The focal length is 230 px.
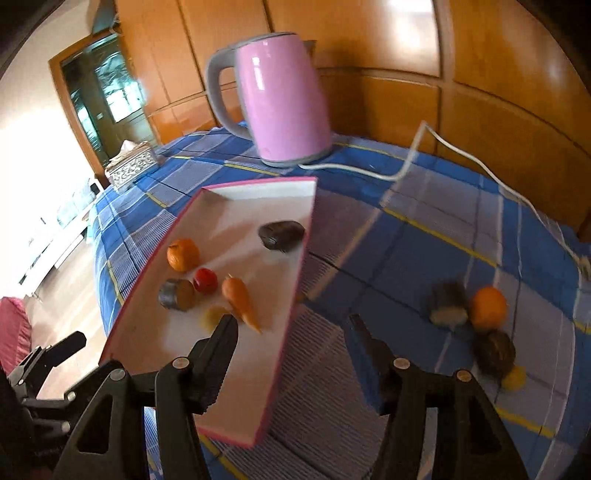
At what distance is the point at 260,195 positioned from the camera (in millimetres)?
318

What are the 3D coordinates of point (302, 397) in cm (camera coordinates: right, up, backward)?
(0.9, -10.6, -15.0)

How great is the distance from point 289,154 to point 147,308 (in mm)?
317

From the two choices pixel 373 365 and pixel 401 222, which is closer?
pixel 373 365

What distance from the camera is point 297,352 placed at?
0.175 meters

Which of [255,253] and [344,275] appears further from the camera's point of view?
[255,253]

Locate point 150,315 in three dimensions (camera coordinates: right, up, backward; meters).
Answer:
(-0.160, -0.067, -0.220)

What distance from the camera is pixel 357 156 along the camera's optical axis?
1.188 feet

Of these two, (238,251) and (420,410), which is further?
(238,251)

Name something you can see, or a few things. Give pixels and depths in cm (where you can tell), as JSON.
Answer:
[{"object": "pink-rimmed tray", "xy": [259, 207], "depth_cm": 30.8}, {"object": "dark brown fruit", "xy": [281, 235], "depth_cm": 22.5}, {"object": "dark round fruit", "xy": [495, 350]}]

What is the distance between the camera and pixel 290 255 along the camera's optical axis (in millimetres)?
240

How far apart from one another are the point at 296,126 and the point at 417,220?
23.4cm

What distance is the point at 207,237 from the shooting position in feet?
0.946

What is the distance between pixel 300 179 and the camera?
0.289m

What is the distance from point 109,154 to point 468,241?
4.717 meters

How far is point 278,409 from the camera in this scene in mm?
145

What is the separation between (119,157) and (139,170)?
88mm

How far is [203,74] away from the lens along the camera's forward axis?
1.863 ft
